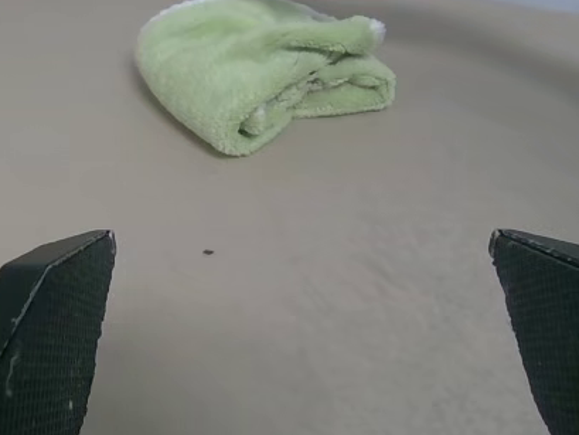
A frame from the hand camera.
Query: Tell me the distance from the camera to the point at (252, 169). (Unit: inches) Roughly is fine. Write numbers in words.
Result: fourteen inches
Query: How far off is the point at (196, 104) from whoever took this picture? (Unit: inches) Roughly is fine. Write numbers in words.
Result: thirteen inches
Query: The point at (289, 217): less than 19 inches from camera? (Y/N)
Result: Y
